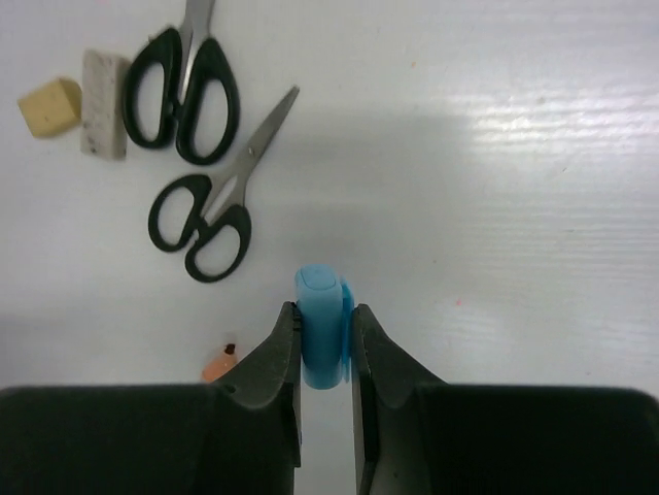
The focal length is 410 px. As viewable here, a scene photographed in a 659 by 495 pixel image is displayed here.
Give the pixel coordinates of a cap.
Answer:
(322, 331)

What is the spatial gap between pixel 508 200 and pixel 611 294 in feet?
0.211

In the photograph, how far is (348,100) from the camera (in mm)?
190

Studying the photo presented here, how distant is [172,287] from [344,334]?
0.531 feet

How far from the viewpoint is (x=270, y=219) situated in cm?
21.4

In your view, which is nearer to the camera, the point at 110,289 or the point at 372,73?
the point at 372,73

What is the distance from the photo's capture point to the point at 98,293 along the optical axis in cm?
25.2

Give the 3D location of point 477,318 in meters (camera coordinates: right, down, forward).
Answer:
(0.071, 0.034, 0.202)

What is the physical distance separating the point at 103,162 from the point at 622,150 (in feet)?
0.854

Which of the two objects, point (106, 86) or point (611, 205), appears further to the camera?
point (106, 86)

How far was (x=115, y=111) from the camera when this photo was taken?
20.9cm

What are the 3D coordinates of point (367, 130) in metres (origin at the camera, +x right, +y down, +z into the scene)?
(0.015, -0.057, 0.192)

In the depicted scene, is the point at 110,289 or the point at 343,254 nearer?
the point at 343,254

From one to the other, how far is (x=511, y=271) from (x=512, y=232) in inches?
0.75

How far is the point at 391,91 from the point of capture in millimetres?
185

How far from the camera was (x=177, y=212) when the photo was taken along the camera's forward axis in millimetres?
224

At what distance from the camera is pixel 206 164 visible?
209 mm

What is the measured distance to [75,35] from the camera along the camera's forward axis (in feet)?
0.699
